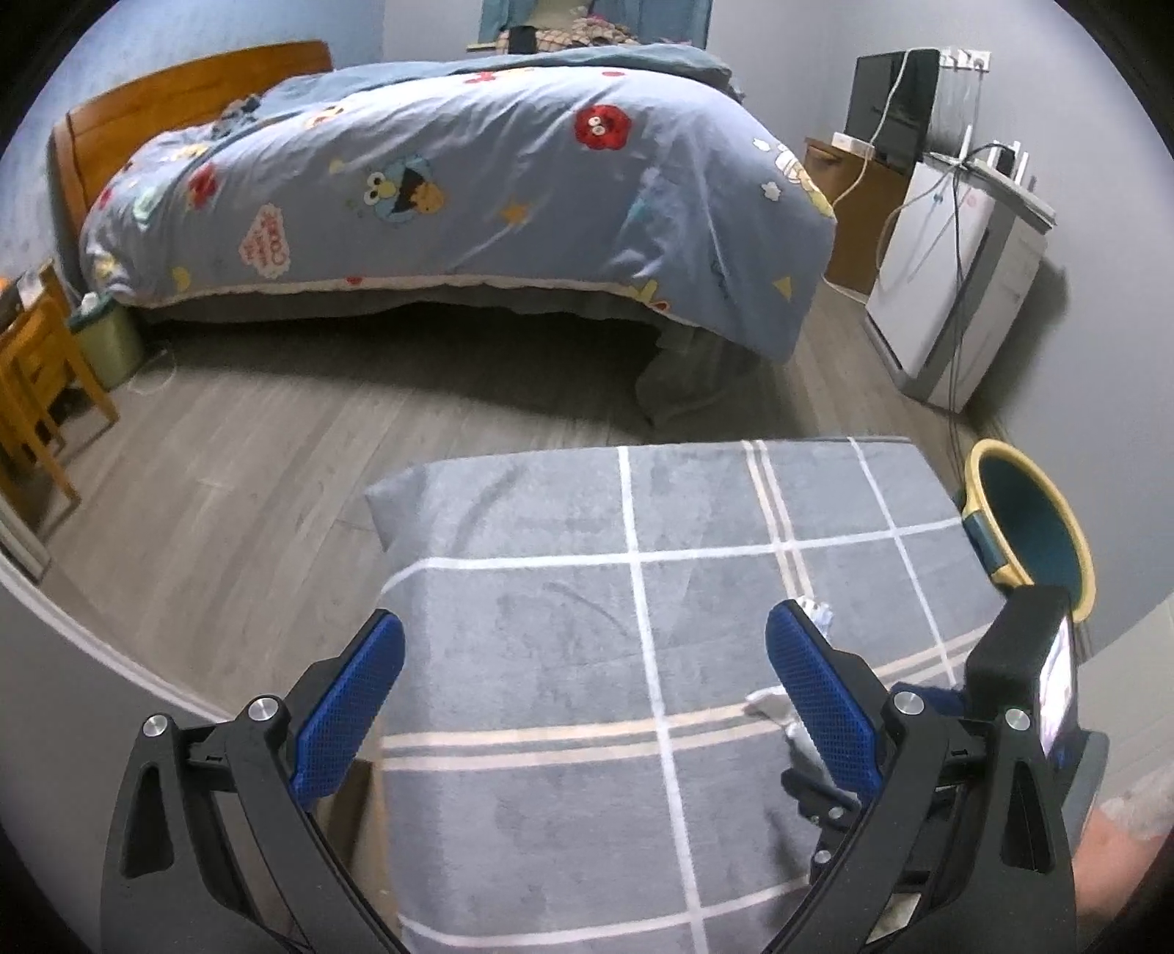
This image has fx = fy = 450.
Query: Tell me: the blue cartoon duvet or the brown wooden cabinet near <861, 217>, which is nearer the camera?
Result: The blue cartoon duvet
